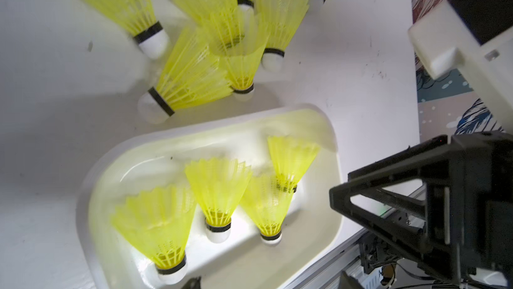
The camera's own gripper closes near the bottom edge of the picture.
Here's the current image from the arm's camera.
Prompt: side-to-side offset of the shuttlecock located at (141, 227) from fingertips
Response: Left by 103 millimeters.

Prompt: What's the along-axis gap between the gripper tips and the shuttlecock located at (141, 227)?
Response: ~65 millimeters.

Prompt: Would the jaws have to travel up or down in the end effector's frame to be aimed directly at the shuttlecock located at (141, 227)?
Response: Down.

